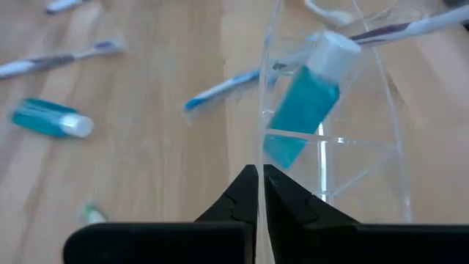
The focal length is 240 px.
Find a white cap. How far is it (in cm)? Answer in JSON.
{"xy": [334, 56], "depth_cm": 12.9}
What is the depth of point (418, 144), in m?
0.225
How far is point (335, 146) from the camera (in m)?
0.232
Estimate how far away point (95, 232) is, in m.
0.035
